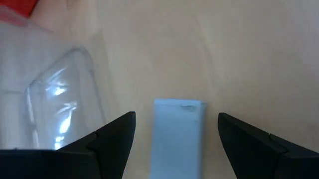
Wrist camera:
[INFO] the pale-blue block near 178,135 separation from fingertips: 1 cm.
